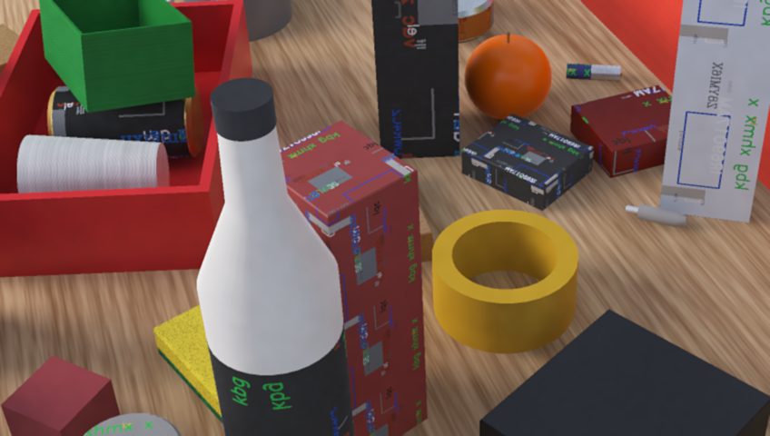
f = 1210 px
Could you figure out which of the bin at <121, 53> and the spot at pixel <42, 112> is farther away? Looks like the spot at pixel <42, 112>.
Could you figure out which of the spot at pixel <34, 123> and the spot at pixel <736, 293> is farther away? Looks like the spot at pixel <34, 123>.
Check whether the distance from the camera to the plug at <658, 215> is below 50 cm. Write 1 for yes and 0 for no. 0
